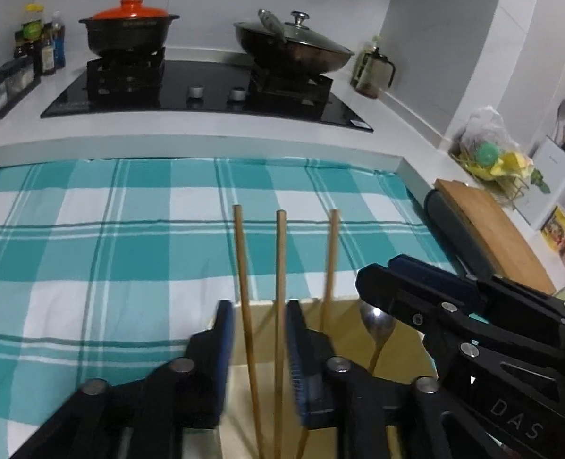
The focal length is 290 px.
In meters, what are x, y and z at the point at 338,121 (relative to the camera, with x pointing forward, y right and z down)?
(0.641, 0.133, -0.252)

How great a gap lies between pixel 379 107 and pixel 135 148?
0.780 m

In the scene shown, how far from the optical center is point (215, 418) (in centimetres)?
6.5

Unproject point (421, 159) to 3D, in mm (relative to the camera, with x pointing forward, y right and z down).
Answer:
(639, 341, -169)

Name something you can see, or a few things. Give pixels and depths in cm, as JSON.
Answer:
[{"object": "metal spoon", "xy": [376, 324], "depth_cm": 20.0}, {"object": "lidded wok", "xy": [293, 43], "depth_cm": 53.5}, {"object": "black hob", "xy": [207, 93], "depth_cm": 58.2}, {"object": "wooden cutting board", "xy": [489, 229], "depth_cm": 45.3}, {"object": "orange-lidded pot", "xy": [129, 31], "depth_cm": 45.7}, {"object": "teal checked cloth", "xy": [70, 253], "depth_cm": 29.1}]

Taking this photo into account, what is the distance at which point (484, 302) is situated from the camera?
0.116m

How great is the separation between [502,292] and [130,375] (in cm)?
29.8

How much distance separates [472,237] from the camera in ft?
1.447

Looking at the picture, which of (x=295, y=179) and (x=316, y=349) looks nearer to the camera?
(x=316, y=349)

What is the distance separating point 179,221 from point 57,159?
0.891 feet

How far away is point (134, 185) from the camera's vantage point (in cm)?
40.3

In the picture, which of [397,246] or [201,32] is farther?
[201,32]

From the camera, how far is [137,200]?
0.384 m

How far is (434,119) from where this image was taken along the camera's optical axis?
751mm

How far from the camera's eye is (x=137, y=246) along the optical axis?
1.085 ft

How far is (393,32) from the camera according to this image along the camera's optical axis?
0.837 meters

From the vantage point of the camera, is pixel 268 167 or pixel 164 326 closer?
pixel 164 326

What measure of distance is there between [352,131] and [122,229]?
0.521 meters
